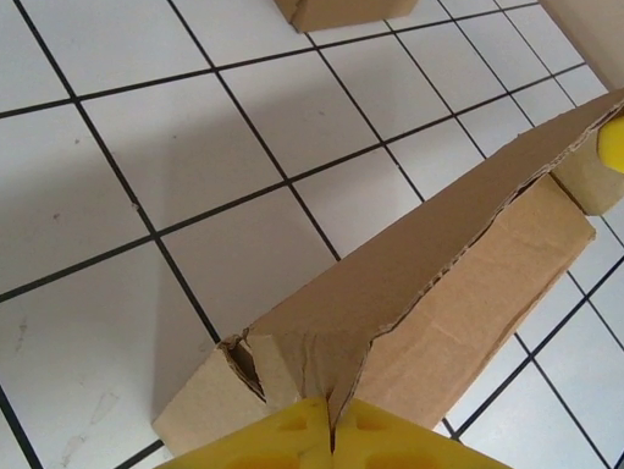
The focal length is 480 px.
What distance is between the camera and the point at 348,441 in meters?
0.072

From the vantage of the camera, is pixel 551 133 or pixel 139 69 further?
pixel 139 69

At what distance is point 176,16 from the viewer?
1.178ft

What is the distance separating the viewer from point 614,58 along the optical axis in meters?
0.614

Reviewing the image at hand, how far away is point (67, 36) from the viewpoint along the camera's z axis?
0.314 metres

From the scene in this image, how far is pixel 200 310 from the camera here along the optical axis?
27.2 cm

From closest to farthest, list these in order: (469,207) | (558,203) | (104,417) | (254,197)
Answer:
1. (469,207)
2. (558,203)
3. (104,417)
4. (254,197)

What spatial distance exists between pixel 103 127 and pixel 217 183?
7.6cm

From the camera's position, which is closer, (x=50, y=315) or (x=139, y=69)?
(x=50, y=315)

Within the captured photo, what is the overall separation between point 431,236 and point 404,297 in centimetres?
3.2

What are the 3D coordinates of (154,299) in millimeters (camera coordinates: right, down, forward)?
(-86, 36, 264)

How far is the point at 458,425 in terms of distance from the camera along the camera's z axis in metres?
0.306

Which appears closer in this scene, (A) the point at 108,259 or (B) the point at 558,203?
(B) the point at 558,203

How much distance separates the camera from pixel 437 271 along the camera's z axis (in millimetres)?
99

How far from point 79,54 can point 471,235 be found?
0.297 m

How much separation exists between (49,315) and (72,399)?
0.043 metres

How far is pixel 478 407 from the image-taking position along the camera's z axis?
318mm

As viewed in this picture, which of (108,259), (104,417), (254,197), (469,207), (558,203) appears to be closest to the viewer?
(469,207)

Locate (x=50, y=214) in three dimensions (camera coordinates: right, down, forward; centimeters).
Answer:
(-14.1, -1.1, 26.1)

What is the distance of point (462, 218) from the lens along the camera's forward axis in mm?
124

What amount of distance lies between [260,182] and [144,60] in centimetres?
11.5

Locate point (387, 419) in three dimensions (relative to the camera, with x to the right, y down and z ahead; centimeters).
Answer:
(1.3, 3.1, 8.0)

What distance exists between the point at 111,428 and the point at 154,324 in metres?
0.055
